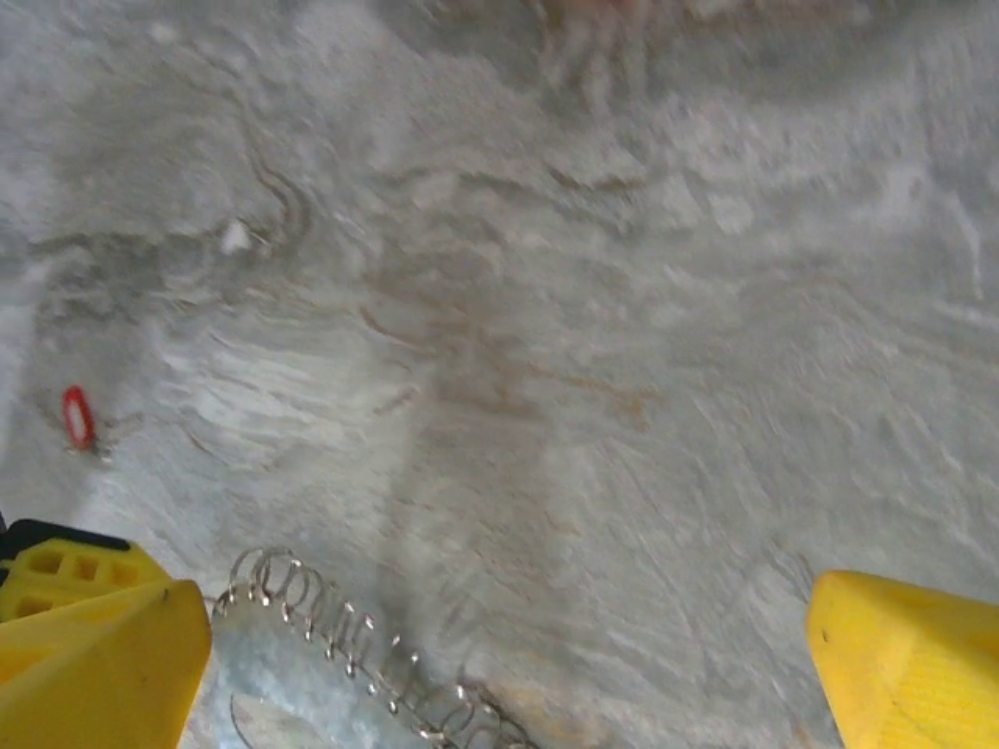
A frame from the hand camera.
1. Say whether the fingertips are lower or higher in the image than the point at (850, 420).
The fingertips are lower in the image.
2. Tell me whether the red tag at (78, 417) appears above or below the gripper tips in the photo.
The red tag at (78, 417) appears above the gripper tips in the photo.
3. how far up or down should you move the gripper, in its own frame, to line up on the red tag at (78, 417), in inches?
Go 4.7 in down.
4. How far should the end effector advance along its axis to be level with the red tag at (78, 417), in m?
Around 0.272 m to go.
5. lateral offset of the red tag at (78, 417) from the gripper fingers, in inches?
It's 10.7 in to the left.
